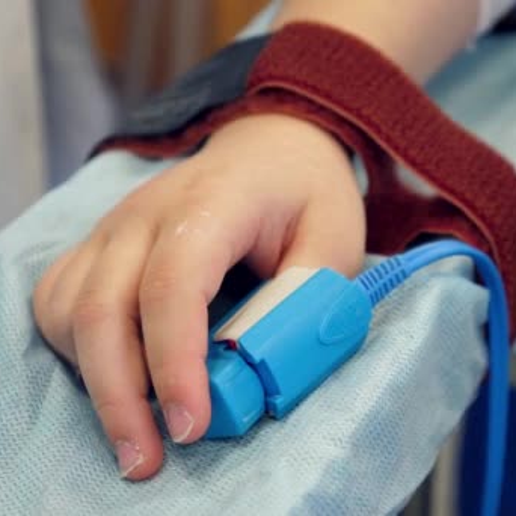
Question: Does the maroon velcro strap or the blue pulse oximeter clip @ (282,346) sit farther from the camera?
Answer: the maroon velcro strap

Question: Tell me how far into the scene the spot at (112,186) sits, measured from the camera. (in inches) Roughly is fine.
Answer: roughly 17 inches

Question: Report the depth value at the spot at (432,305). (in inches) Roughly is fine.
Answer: roughly 15 inches

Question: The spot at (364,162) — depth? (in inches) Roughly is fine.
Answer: roughly 17 inches

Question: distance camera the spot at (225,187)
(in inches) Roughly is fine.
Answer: roughly 15 inches

